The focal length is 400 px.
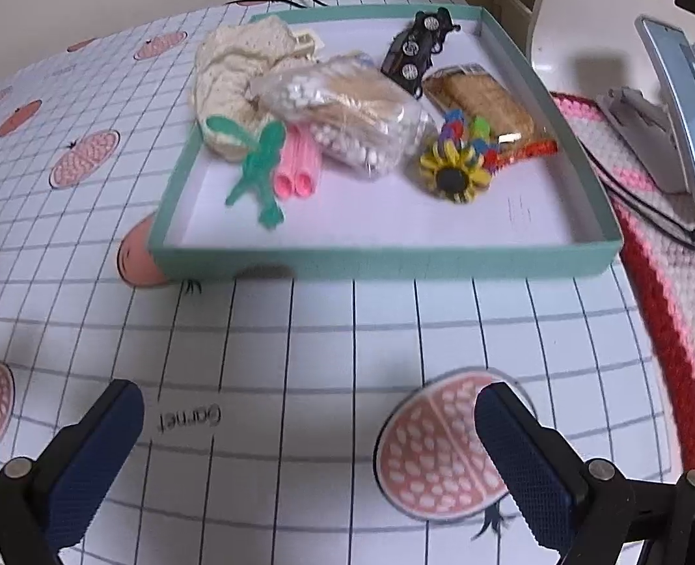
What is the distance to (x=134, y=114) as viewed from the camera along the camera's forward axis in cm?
29.3

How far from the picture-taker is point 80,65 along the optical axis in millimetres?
389

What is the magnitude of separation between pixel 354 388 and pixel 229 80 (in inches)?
7.87

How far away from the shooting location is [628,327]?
17.2cm

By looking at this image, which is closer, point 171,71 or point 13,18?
point 171,71

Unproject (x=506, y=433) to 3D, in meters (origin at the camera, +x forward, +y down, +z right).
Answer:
(0.090, 0.038, 0.040)

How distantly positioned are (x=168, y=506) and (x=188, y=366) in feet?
0.215

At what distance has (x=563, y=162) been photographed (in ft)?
0.698

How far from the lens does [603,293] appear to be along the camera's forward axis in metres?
0.183

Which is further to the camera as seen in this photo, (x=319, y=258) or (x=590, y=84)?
(x=590, y=84)

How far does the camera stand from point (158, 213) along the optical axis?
0.181 metres

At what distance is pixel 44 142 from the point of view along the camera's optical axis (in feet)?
0.952

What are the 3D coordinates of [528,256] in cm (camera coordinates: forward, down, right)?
(16.9, -1.1, 8.2)

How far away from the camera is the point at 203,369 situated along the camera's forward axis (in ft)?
0.561

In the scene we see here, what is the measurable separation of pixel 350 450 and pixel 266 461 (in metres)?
0.034

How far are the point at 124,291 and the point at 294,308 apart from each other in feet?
0.317

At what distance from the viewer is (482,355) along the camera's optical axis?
170mm

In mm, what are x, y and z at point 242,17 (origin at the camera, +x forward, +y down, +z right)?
(400, -323, -121)

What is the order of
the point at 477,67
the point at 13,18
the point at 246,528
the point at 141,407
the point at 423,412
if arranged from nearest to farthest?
the point at 141,407, the point at 246,528, the point at 423,412, the point at 477,67, the point at 13,18

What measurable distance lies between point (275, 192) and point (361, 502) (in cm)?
15.8

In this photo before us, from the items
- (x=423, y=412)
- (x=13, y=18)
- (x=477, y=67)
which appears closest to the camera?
(x=423, y=412)

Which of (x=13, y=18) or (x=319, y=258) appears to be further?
(x=13, y=18)

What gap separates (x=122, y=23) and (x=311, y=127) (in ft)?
1.884
